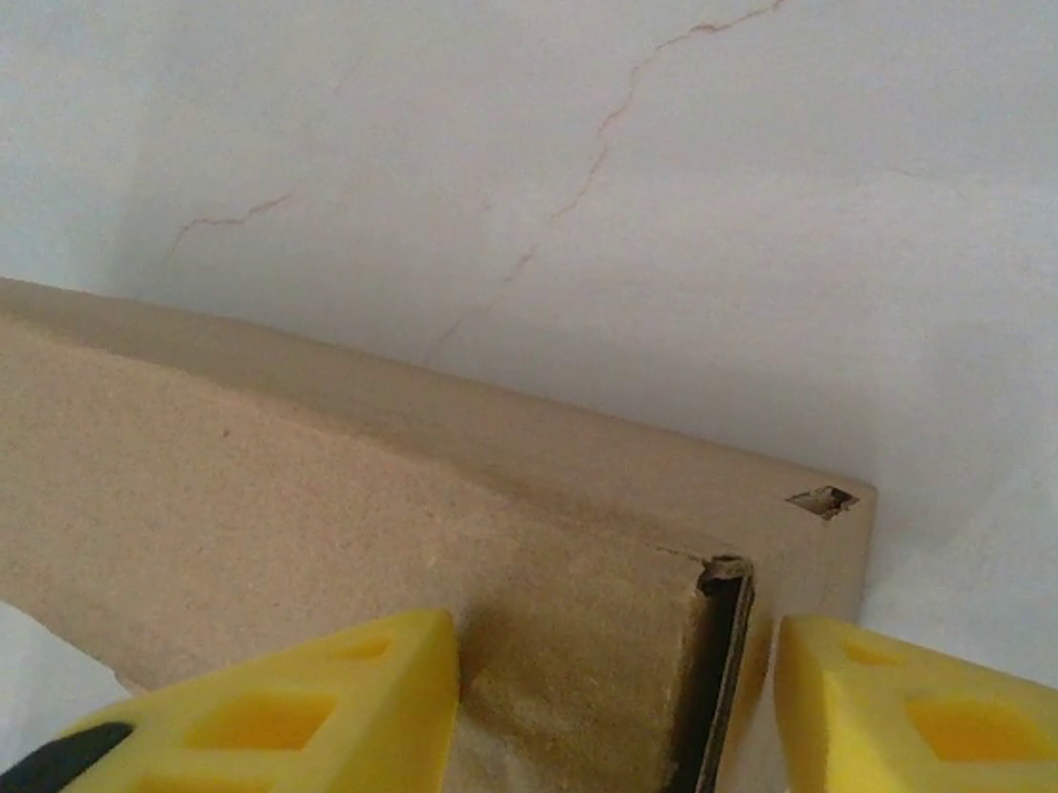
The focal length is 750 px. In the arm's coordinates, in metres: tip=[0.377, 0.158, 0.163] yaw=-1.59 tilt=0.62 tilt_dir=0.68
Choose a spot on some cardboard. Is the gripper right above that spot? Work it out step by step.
Cardboard: at (225, 492)
Going straight down, the gripper lands at: (617, 647)
Error right in the picture ≈ -0.065 m
Error up in the picture ≈ 0.015 m
Picture right, in the arm's axes = (cos(yaw), sin(yaw)) = (cos(-1.59), sin(-1.59)) = (-0.019, -1.000)
Picture up, in the arm's axes = (-sin(yaw), cos(yaw)) = (1.000, -0.019)
Move = error right × picture right + error up × picture up = -0.065 × (-0.019, -1.000) + 0.015 × (1.000, -0.019) = (0.016, 0.065) m
New position = tip + move = (0.377, 0.158) + (0.016, 0.065) = (0.393, 0.223) m
Distance to move = √(0.016² + 0.065²) = 0.067 m
Lined up (within 0.02 m)? 0.067 ≥ 0.02, so no
